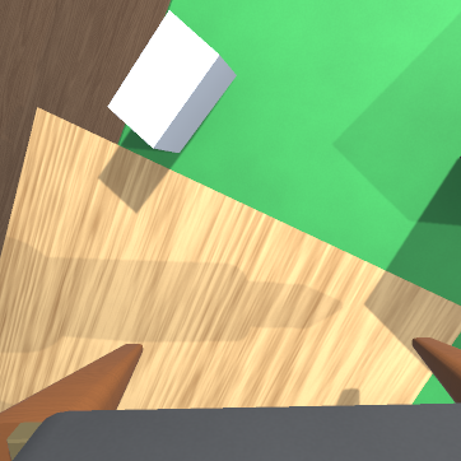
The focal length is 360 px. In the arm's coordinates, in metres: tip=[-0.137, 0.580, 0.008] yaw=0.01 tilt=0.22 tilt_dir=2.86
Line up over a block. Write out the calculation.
Block: at (172, 87)
Where the gripper would land: (288, 305)
Error right in the image: about -0.041 m
Error up in the image: about 0.095 m
Image right, in the arm's axes = (cos(yaw), sin(yaw)) = (cos(0.01), sin(0.01)) = (1.000, 0.010)
Image up, in the arm's axes = (-sin(yaw), cos(yaw)) = (-0.010, 1.000)
Move = error right * image right + error up * image up = -0.041 * (1.000, 0.010) + 0.095 * (-0.010, 1.000) = (-0.042, 0.095) m
Goal = tip + move = (-0.137, 0.580) + (-0.042, 0.095) = (-0.179, 0.675) m
Distance to move = sqrt((-0.042)^2 + 0.095^2) = 0.104 m
Already lined up (within 0.02 m)? 0.104 >= 0.02, so no
